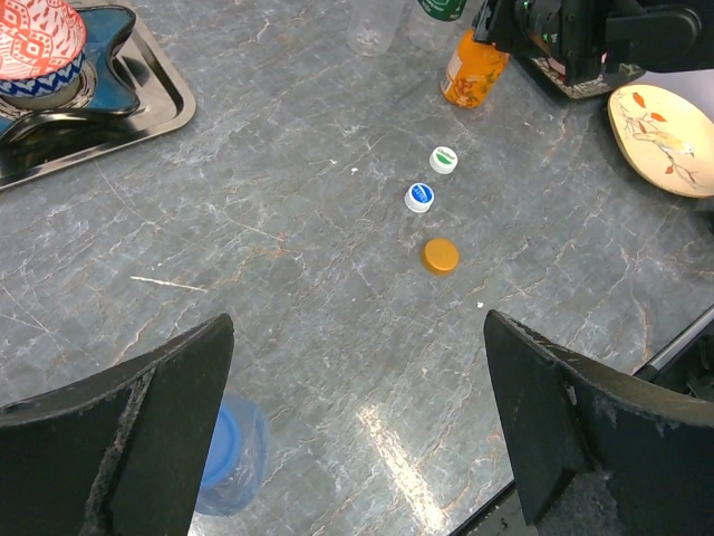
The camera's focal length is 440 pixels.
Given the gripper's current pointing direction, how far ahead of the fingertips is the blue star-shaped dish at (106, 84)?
about 330 millimetres
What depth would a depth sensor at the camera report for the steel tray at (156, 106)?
about 467 millimetres
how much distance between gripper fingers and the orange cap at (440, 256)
about 326 millimetres
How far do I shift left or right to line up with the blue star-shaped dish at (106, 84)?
250 millimetres to the left
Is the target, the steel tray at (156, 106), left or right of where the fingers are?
left
